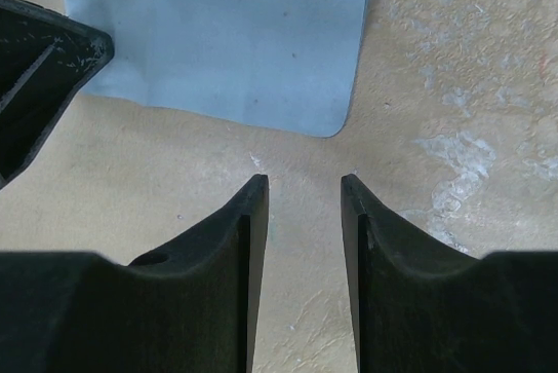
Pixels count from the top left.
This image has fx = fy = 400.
In image terms, is the light blue cloth seen at column 242, row 42 left of the end effector? Answer: Yes.
Measured only along the gripper's pointing direction, how far away from the fingertips is the light blue cloth seen at column 242, row 42? Answer: ~2.2 inches.
